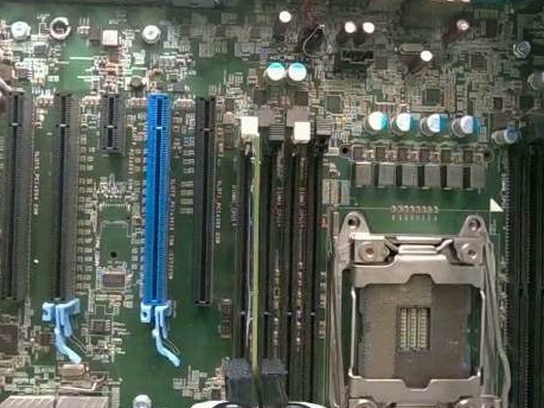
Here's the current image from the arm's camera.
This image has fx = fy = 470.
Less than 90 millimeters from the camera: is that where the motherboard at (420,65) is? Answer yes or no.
no
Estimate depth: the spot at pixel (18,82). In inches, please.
8 inches
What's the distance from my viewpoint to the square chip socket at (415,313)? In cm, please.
22 centimeters
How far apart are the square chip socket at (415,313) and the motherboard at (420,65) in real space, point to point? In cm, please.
11 centimeters
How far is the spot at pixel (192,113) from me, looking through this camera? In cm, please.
21 centimeters
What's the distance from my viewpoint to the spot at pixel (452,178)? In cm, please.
22 centimeters
